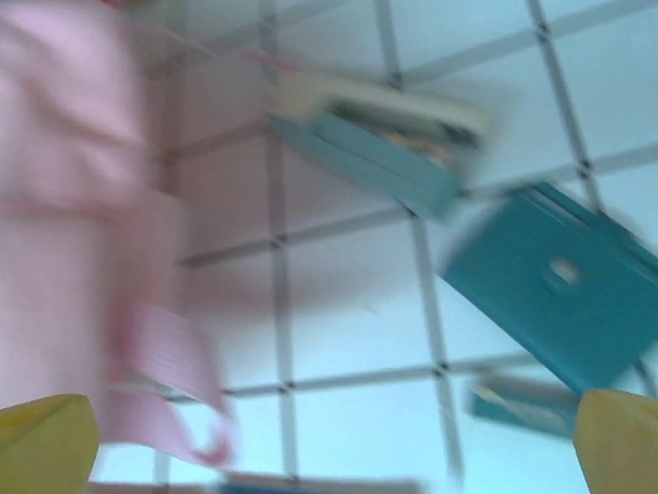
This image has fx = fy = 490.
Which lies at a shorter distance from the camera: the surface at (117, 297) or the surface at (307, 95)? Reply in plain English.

When the surface at (117, 297) and the surface at (307, 95) are compared by distance to the camera, the closer is the surface at (117, 297).

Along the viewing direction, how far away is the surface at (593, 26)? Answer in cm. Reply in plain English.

The surface at (593, 26) sits 30.4 cm from the camera.

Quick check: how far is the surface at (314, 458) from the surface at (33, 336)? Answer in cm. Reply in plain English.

The Euclidean distance from the surface at (314, 458) to the surface at (33, 336) measures 19.6 cm.

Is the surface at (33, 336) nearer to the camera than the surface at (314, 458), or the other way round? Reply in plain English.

Between the surface at (314, 458) and the surface at (33, 336), the one more in the foreground is the surface at (33, 336).

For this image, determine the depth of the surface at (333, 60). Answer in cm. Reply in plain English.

The scene depth at the surface at (333, 60) is 38.0 cm.

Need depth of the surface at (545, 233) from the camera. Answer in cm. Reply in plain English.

In camera coordinates, the surface at (545, 233) has a depth of 26.9 cm.

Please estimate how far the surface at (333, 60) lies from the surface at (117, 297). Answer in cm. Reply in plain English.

A straight line from the surface at (333, 60) to the surface at (117, 297) would be 27.0 cm long.

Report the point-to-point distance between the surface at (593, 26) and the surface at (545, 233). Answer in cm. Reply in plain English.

Measured in 3D, the distance from the surface at (593, 26) to the surface at (545, 233) is 14.3 cm.

